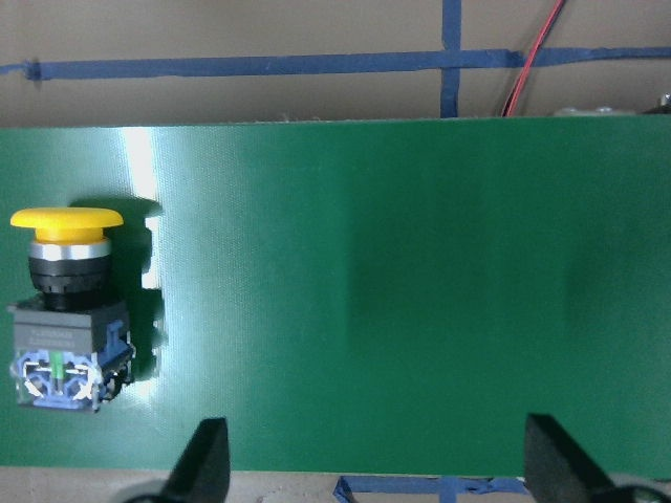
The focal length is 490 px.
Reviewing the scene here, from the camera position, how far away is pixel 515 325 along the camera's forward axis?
0.668 ft

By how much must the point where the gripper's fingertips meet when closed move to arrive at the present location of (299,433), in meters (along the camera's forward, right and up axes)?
(0.051, -0.028, -0.021)

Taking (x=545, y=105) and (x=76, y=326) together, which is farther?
(x=545, y=105)

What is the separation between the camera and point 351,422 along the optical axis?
210 mm

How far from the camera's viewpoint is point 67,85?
0.916 feet

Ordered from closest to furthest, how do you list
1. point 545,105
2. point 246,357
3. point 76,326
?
point 76,326 → point 246,357 → point 545,105

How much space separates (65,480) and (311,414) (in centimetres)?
19.2

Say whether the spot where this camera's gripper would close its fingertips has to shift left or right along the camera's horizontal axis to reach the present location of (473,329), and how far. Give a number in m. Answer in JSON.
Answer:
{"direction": "right", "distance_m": 0.045}

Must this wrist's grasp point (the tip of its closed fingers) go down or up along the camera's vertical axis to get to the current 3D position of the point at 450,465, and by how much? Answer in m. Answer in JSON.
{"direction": "down", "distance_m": 0.034}

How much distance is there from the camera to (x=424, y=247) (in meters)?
0.204

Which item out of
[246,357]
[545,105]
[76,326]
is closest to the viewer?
[76,326]

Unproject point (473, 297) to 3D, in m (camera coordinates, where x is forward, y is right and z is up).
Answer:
(0.204, 0.057, -0.019)

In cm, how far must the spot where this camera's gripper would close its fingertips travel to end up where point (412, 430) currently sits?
5.5

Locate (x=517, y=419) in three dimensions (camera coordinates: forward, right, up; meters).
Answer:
(0.205, 0.076, -0.071)

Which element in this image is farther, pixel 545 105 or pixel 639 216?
pixel 545 105

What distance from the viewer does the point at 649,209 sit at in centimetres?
19.7

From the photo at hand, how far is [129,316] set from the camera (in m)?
0.215

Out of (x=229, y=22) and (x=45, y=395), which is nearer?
(x=45, y=395)

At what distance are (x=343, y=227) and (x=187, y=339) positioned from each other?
84 mm

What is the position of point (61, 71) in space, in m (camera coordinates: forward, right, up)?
(0.279, -0.159, 0.103)

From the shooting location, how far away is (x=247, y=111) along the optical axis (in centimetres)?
27.4

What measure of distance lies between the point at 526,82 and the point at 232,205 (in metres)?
0.174

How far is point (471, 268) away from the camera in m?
0.203

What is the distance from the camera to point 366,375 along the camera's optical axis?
209 mm

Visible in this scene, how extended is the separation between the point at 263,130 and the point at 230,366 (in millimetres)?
102

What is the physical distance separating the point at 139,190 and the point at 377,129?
0.345 ft

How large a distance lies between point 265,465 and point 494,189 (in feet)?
0.502
